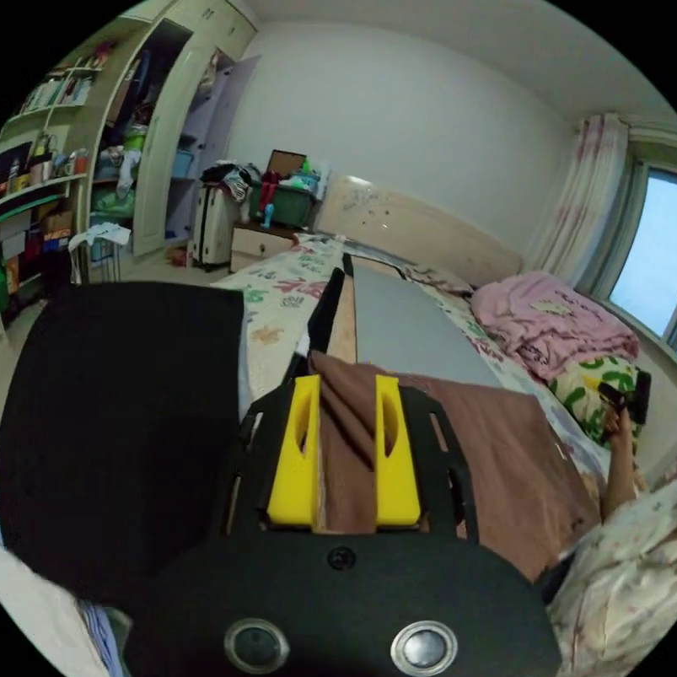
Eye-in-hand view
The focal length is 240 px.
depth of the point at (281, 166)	1839 mm
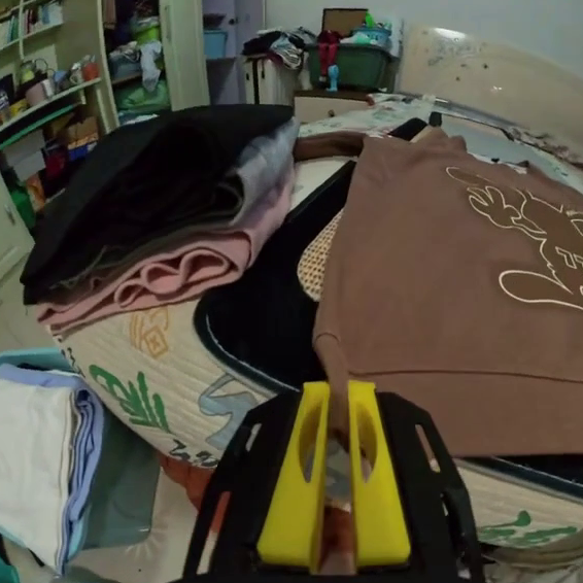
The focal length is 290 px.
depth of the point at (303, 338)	200 mm
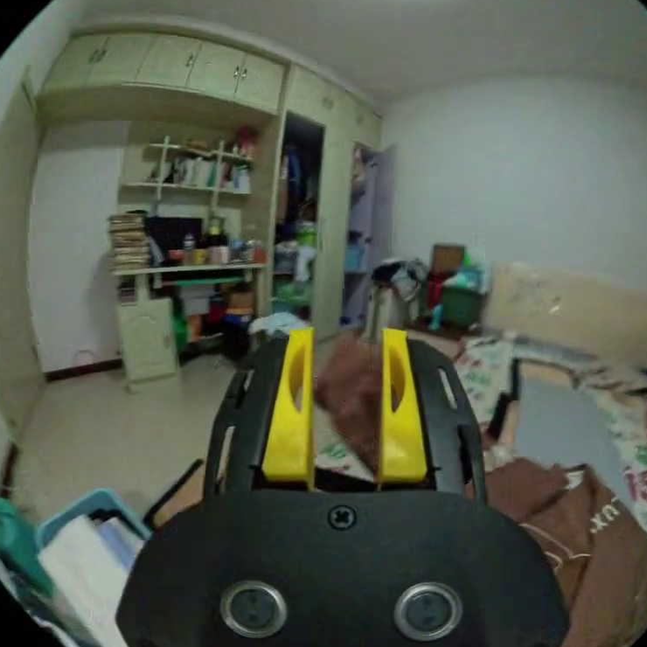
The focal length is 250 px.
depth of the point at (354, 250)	2706 mm
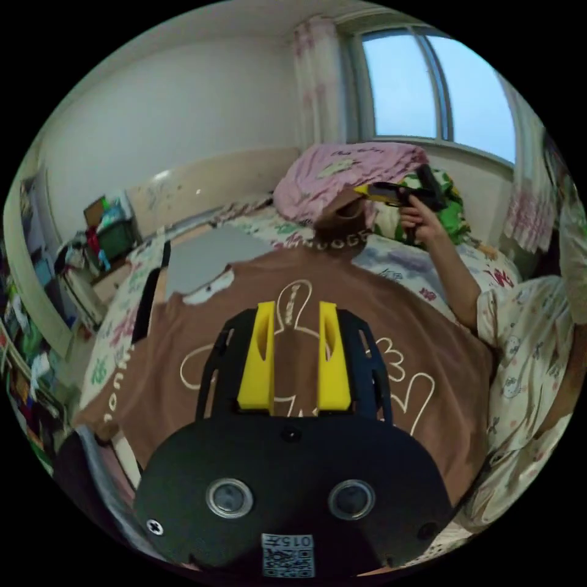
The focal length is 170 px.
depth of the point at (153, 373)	252 mm
